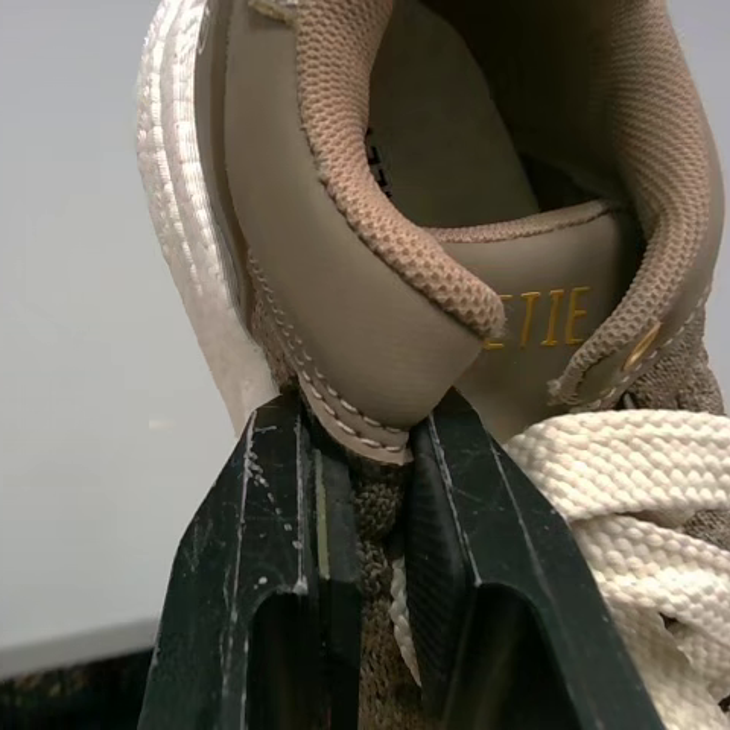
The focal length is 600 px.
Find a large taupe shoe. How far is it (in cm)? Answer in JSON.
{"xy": [536, 158], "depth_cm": 11.1}
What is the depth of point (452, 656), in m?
0.064
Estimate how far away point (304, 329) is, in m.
0.071
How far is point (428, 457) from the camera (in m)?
0.070
